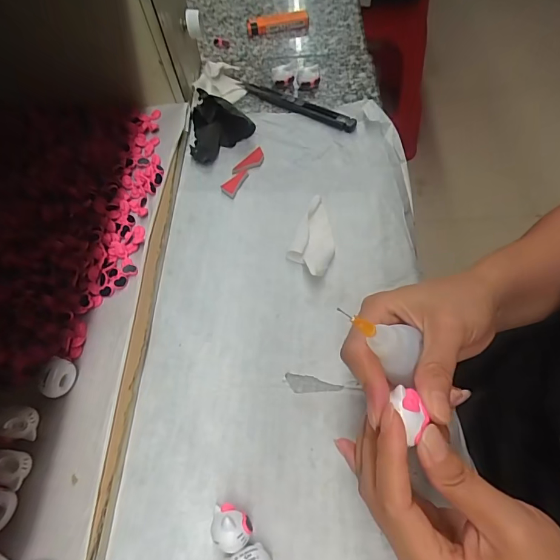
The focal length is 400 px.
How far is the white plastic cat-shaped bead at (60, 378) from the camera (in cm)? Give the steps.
Opposite edges: (56, 356), (56, 398)
Real span: about 2.9 cm
Span in pixels = 398 - 356 = 42 px
Depth = focal length * real span / span in pixels = 400 * 2.9 / 42 = 27.6 cm
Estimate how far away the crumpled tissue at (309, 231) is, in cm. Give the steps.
Opposite edges: (320, 196), (289, 259)
Real span: about 5.9 cm
Span in pixels = sqrt((320 - 289)^2 + (259 - 196)^2) = 70 px
Depth = focal length * real span / span in pixels = 400 * 5.9 / 70 = 33.7 cm
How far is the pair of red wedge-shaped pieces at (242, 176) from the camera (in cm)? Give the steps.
Opposite edges: (261, 149), (224, 194)
Real span: about 5.6 cm
Span in pixels = sqrt((261 - 224)^2 + (194 - 149)^2) = 58 px
Depth = focal length * real span / span in pixels = 400 * 5.6 / 58 = 38.6 cm
